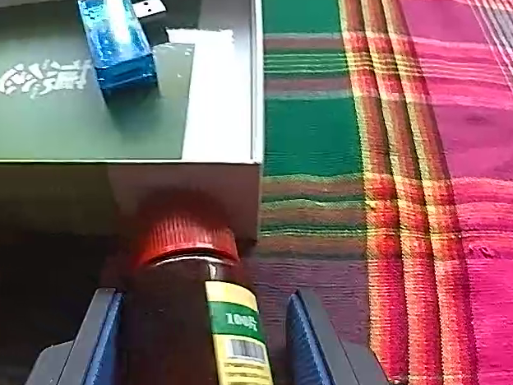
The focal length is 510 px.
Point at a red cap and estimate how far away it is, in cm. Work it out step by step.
Position in the image: (170, 223)
Endpoints: (138, 232), (228, 227)
Span in pixels = √((228 - 138)² + (232 - 227)²) = 90 px
Actual span ≈ 2.2 cm
Distance = focal length × actual span / span in pixels = 510 × 2.2 / 90 = 12.5 cm
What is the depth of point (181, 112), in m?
0.18
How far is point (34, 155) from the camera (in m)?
0.17
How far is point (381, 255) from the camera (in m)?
0.14
